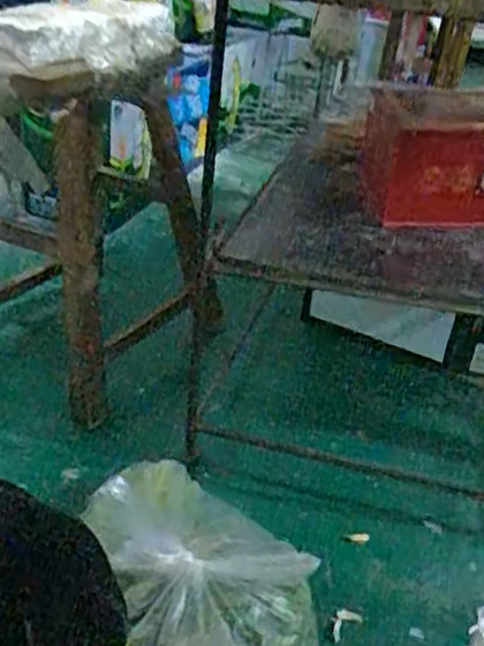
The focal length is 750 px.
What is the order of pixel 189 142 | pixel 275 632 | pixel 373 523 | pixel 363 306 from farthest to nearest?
pixel 189 142, pixel 363 306, pixel 373 523, pixel 275 632

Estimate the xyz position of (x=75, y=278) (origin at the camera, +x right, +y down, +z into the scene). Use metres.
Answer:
(-0.220, -0.058, 0.991)

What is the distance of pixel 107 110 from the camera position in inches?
57.73

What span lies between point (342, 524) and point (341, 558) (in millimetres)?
45

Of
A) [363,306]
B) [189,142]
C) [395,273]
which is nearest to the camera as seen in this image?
[395,273]

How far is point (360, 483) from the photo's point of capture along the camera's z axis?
921 mm

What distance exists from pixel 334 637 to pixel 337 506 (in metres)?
0.192

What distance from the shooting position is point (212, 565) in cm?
67.8

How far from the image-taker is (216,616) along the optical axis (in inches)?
25.82

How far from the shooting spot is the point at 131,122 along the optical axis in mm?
1461

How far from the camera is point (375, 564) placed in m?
0.865

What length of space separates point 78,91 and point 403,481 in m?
0.622

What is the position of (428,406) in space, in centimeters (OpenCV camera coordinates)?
(27.8, 12.5, 112.0)

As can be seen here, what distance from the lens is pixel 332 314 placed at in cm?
126.2

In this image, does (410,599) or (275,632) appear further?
(410,599)

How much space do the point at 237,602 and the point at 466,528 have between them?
34.0 cm

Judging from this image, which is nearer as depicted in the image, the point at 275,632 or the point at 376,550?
the point at 275,632

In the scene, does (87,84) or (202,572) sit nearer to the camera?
(202,572)

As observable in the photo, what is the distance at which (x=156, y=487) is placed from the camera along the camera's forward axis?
850 millimetres

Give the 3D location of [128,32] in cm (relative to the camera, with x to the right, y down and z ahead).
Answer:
(-15.2, -38.7, 103.4)

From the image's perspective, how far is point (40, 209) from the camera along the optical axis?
38.40 inches

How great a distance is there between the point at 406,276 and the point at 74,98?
0.452 meters

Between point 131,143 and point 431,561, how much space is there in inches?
39.59
